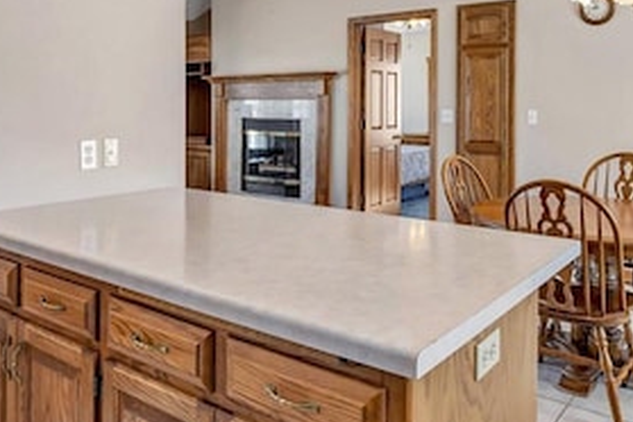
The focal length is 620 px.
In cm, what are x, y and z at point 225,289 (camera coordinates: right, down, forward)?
(-18, 14, 127)

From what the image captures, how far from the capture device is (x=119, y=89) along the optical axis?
237cm

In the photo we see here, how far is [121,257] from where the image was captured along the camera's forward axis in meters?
1.52

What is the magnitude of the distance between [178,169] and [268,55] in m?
3.85

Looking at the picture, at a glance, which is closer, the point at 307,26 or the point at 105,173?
the point at 105,173

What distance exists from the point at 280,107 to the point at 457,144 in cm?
194

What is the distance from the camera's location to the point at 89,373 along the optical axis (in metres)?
1.61

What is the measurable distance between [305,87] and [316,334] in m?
5.02

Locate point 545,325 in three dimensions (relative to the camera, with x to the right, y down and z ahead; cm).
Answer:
(115, 54, 323)

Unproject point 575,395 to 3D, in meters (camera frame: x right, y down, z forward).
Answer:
(1.14, 0.79, 2.90)

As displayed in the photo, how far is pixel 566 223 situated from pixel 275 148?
4.14m

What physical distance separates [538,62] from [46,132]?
3568 millimetres

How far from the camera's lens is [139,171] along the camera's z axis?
8.17ft

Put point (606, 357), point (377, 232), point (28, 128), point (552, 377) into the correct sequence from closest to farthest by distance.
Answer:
point (377, 232) < point (28, 128) < point (606, 357) < point (552, 377)

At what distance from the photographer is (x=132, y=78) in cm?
241

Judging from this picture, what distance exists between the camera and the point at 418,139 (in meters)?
7.81

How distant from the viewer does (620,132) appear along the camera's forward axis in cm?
424

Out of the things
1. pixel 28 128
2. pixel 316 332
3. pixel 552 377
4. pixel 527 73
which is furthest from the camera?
pixel 527 73

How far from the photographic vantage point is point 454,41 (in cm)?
489

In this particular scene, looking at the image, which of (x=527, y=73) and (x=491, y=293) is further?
(x=527, y=73)

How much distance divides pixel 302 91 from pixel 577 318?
12.7 ft

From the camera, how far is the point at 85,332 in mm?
1601
